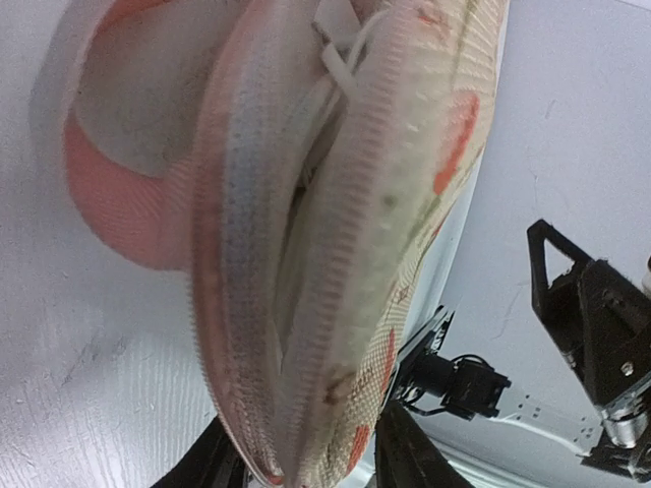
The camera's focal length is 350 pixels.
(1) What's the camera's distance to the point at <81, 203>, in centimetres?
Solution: 7.4 cm
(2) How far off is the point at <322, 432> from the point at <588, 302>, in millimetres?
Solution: 144 mm
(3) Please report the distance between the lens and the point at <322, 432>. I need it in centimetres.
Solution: 7.6 cm
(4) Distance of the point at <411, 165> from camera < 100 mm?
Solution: yes
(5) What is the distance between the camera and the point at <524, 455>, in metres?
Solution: 0.578 m
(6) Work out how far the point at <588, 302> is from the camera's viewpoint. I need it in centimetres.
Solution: 13.2 cm
